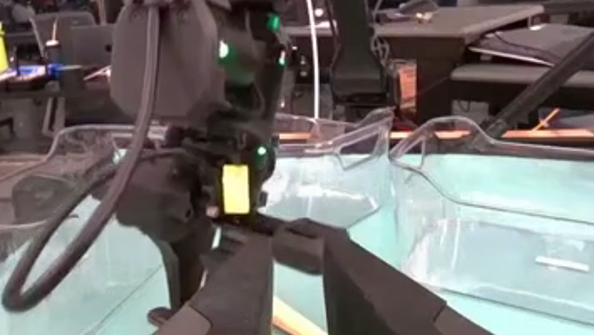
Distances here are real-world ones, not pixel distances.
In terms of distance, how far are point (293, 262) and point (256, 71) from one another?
11.5 cm

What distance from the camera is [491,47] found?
111.6 centimetres

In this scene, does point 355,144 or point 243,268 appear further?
point 355,144

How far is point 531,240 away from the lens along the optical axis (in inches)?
16.19

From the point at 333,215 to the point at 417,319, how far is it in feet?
1.740

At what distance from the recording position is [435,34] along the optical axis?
109.5cm

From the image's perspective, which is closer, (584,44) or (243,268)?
(243,268)

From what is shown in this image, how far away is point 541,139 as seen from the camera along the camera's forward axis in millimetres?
791

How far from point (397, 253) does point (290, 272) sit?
0.104 metres

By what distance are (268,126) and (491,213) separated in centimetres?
19.4

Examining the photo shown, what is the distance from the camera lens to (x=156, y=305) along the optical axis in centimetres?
44.0

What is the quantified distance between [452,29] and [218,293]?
1142 millimetres

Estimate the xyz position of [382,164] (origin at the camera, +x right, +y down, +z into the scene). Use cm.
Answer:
(10.9, -0.3, 72.5)

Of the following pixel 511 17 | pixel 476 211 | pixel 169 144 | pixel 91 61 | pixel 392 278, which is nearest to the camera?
pixel 392 278

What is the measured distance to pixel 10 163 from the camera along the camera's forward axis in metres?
3.498

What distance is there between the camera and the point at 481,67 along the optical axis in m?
1.090

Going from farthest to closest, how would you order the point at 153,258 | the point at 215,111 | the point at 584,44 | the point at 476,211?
the point at 584,44, the point at 153,258, the point at 476,211, the point at 215,111

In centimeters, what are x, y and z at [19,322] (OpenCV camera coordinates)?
(-22.1, 12.3, 41.0)

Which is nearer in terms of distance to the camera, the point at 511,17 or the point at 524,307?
the point at 524,307

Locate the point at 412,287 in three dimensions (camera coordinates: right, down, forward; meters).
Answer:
(0.017, 0.018, 0.083)

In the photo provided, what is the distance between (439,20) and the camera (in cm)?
126.8

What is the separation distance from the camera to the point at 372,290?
81 mm

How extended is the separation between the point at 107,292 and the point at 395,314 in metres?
0.429
